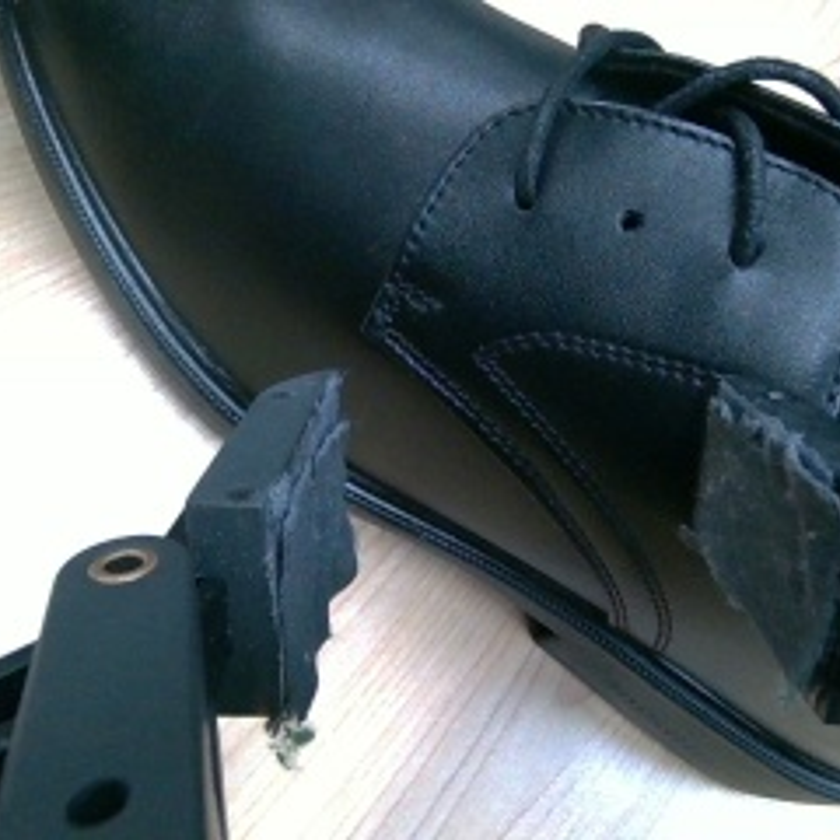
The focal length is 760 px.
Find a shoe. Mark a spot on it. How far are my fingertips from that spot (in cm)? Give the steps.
Where the fingertips would meet: at (516, 433), depth ~ 11.2 cm
Shoe: at (603, 253), depth ~ 10.5 cm
Ahead = object depth - fingertip depth = 10.5 - 11.2 = -0.7 cm
Right of the fingertips ~ 1.1 cm
Down from the fingertips ~ -2.5 cm
Total distance = sqrt(ahead**2 + right**2 + down**2) = sqrt((-0.7)**2 + 1.1**2 + (-2.5)**2) = 2.8 cm
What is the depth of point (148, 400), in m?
0.167
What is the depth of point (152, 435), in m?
0.165
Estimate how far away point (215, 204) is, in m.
0.142
